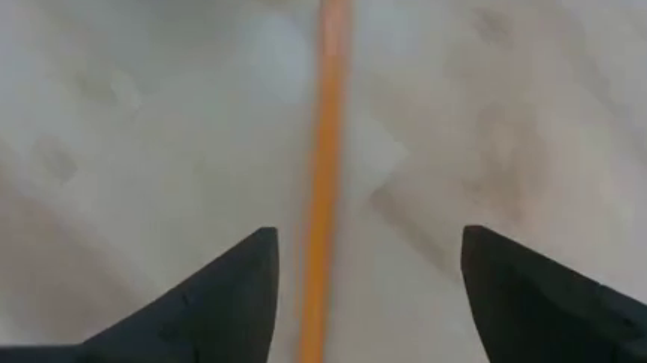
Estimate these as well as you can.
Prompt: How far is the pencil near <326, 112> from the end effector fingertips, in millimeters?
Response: 54

